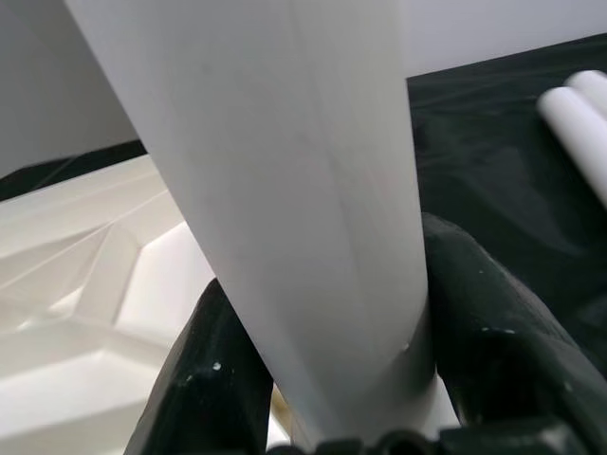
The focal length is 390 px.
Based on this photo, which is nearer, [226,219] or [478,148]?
[226,219]

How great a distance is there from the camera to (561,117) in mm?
344

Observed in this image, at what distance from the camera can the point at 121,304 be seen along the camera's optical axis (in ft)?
0.858

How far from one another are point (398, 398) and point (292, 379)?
1.9 cm

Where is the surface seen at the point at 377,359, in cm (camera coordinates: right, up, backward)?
(1.1, -2.1, -6.1)

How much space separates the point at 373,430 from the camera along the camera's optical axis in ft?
0.234

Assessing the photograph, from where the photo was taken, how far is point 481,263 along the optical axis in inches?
2.51

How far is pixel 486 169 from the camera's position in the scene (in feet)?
1.106

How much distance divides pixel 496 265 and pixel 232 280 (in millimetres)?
44

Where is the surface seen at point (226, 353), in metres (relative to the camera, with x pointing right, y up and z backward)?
(-0.012, -0.020, -0.060)

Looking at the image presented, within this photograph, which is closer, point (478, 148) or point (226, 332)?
point (226, 332)

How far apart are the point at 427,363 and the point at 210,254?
43 millimetres

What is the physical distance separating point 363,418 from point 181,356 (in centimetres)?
3.4

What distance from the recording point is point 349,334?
0.187 ft

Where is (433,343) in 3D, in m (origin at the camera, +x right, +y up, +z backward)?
(0.023, -0.021, -0.068)

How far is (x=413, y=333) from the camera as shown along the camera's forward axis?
0.063m

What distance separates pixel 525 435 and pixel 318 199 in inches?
1.74

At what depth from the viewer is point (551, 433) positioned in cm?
5.4

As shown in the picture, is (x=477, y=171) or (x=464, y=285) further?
(x=477, y=171)

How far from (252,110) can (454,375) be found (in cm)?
5.1

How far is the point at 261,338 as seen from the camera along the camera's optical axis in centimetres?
6.1
